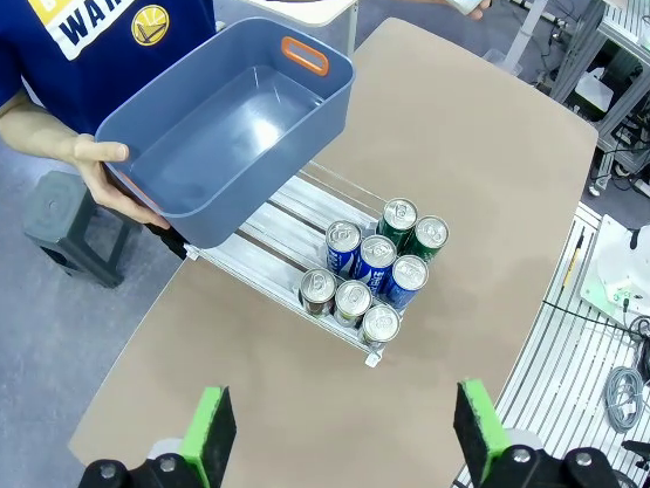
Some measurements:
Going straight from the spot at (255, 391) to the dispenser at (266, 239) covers 24.5 centimeters.
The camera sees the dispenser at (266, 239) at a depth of 66.7 centimeters.
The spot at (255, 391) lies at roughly 64.3 centimeters from the camera.
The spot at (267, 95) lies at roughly 55.4 centimeters from the camera.
